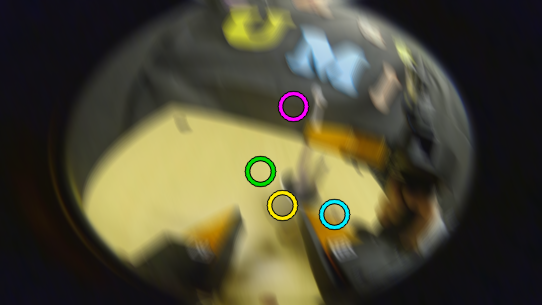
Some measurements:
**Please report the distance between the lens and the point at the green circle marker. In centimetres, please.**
42.8

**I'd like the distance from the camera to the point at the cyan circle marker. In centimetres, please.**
36.0

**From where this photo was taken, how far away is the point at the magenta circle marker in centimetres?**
63.8

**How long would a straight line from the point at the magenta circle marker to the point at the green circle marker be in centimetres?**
42.6

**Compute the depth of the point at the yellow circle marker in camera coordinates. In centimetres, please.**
24.3

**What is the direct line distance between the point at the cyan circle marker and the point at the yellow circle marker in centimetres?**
24.0

